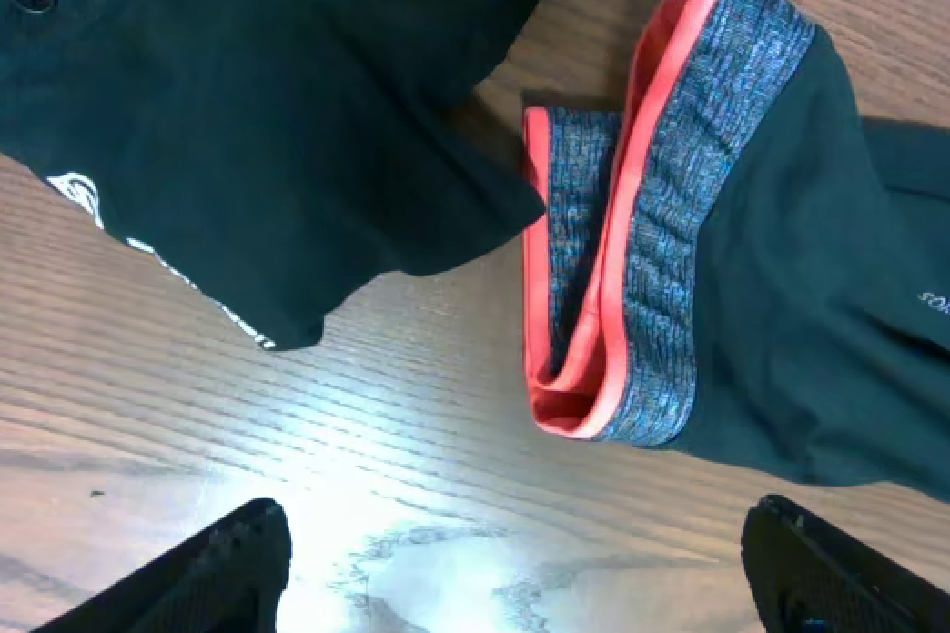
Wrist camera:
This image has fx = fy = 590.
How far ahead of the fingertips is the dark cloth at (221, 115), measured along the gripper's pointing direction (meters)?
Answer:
0.132 m.
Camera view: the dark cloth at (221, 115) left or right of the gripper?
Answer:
Left.
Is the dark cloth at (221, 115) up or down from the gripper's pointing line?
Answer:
Up.
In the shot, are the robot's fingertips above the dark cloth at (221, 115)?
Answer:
No.
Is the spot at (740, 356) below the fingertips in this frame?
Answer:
No.
